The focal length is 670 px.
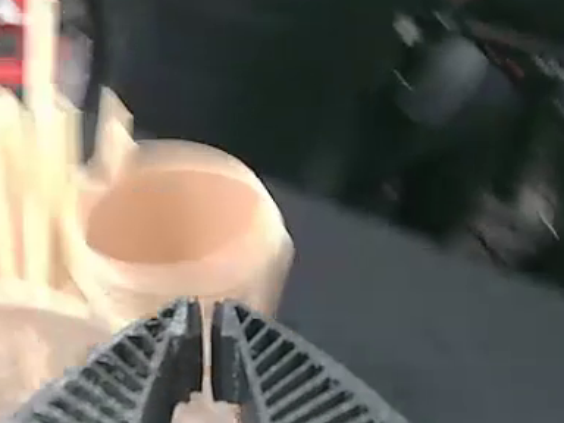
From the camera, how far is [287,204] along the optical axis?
50.3 cm

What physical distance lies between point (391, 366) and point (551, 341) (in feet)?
0.357

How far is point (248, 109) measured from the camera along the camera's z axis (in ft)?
2.385

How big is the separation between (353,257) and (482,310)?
9.0 cm

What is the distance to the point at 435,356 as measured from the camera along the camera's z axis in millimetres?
420

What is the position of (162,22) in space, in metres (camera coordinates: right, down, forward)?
(-0.128, -0.202, 0.703)

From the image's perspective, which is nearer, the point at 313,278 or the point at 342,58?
the point at 313,278

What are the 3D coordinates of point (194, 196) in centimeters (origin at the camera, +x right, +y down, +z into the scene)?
(-3.7, -0.7, 28.1)

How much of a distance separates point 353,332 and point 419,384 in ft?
0.161

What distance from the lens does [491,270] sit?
1.564ft

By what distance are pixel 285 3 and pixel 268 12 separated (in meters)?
0.021

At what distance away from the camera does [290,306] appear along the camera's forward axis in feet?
1.427

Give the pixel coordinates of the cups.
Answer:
(185, 225)

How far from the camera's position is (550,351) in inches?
17.03

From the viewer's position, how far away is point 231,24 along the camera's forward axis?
66.2cm

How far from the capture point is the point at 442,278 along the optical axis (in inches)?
18.36
